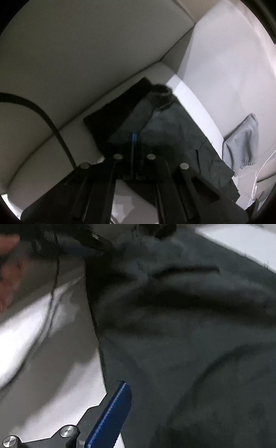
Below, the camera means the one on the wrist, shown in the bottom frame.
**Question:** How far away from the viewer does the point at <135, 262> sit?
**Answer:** roughly 32.8 cm

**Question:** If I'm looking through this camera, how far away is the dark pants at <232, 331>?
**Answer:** roughly 22.3 cm

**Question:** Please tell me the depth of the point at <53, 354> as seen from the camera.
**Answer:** roughly 30.7 cm

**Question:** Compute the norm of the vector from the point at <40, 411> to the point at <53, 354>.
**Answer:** roughly 8.5 cm

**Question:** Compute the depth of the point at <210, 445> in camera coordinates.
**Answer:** roughly 16.2 cm

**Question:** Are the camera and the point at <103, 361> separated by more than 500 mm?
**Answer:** no

